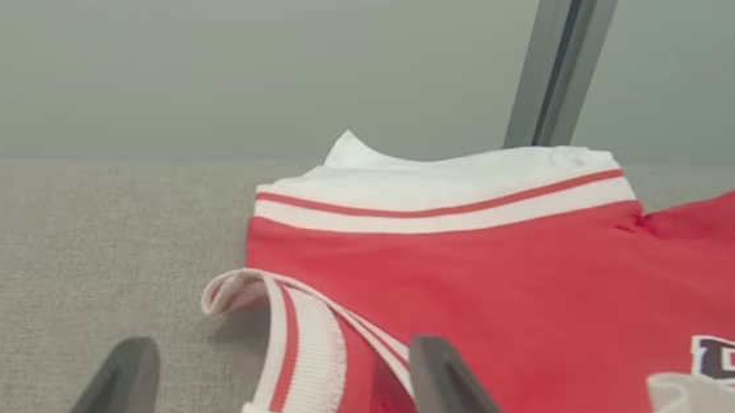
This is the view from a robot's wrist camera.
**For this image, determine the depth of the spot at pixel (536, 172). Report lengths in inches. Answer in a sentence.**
The spot at pixel (536, 172) sits about 11.2 in away.

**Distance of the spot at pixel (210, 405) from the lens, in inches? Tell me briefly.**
Roughly 6.9 in.

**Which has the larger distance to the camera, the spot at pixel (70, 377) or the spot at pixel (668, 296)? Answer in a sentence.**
The farther one is the spot at pixel (668, 296).

